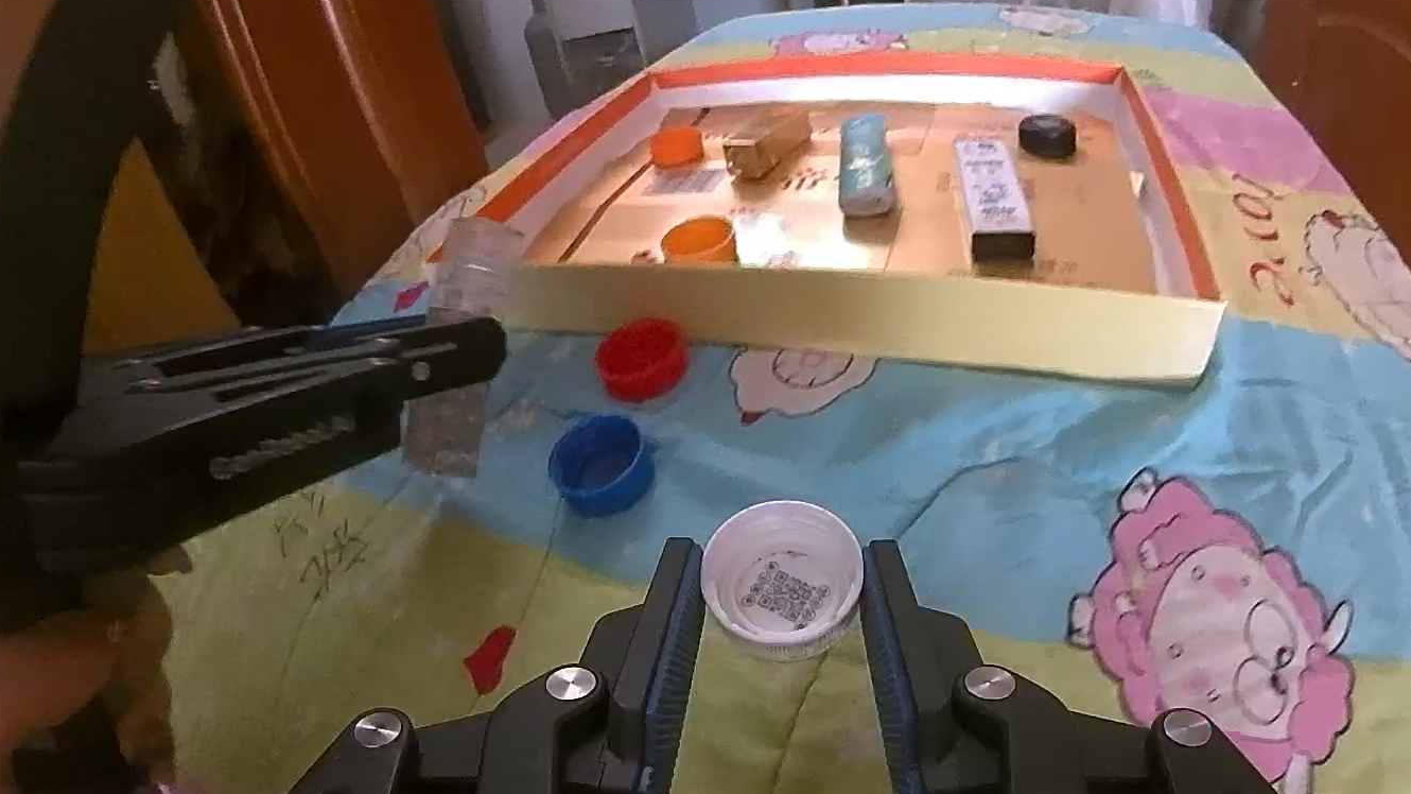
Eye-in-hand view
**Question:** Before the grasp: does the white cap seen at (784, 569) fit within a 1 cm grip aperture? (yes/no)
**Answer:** No.

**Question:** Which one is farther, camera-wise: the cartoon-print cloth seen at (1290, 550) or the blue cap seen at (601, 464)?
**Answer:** blue cap

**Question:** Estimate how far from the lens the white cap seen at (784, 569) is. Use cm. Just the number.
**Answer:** 11.9

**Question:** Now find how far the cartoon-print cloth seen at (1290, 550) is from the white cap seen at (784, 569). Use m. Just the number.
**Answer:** 0.134

